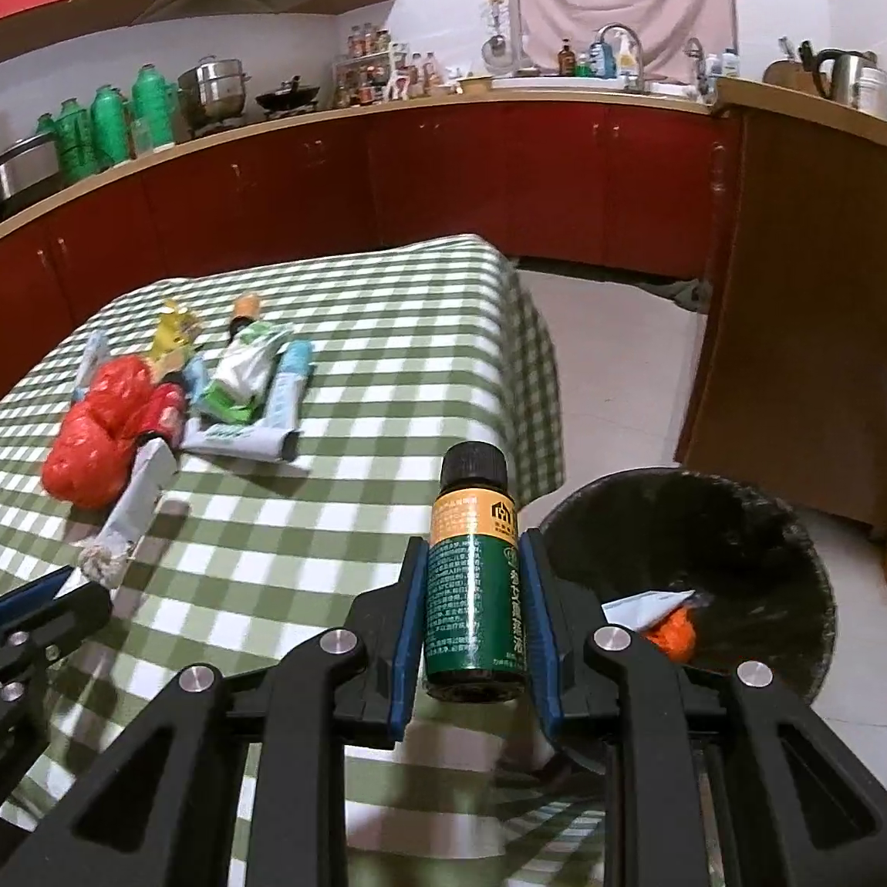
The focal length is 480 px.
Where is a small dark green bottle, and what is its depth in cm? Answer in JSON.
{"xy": [476, 634], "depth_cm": 9.3}
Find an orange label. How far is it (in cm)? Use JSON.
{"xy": [463, 512], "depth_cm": 11.6}
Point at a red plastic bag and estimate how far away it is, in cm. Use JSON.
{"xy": [120, 386], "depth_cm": 20.1}
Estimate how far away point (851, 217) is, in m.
0.448
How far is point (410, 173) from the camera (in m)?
1.819
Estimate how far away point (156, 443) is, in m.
0.171
